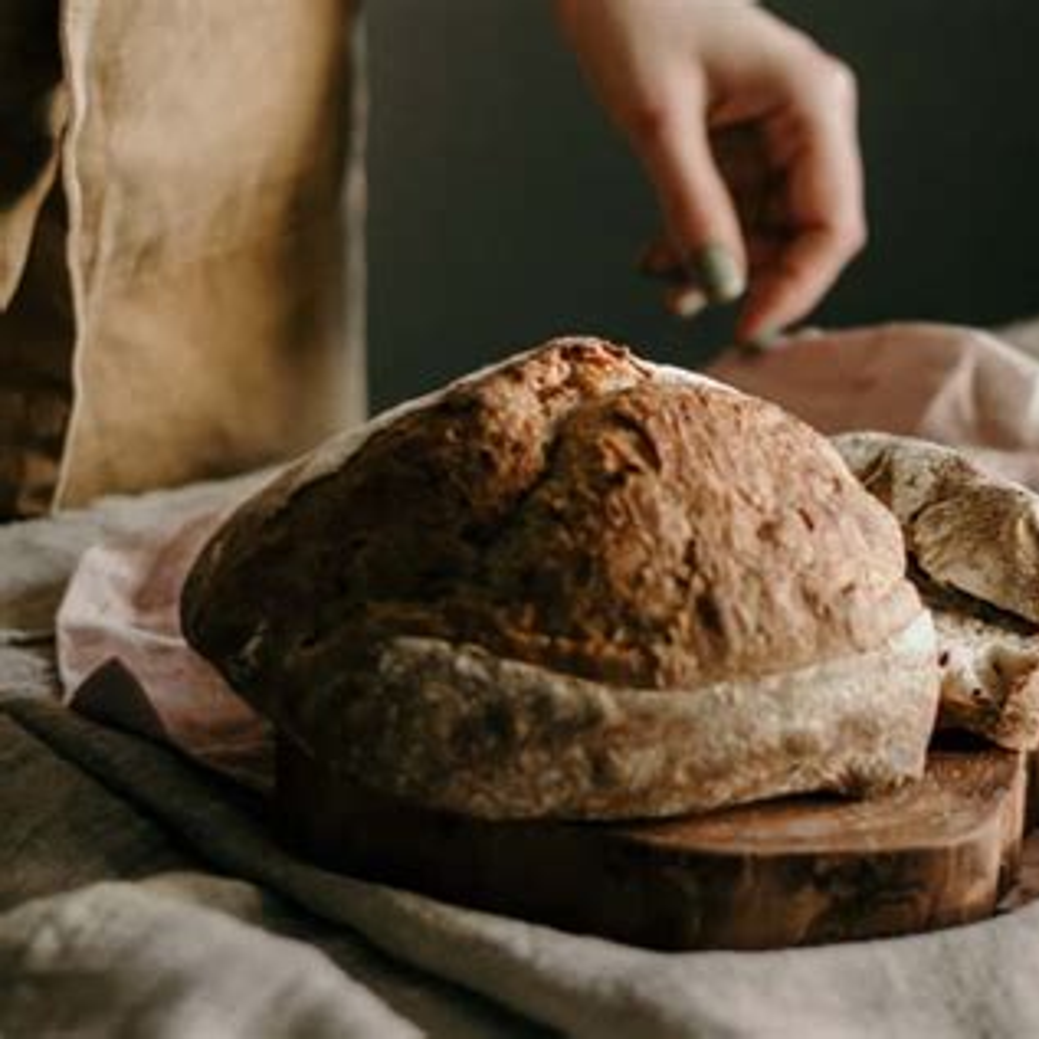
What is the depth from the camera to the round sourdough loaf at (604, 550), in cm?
73.8
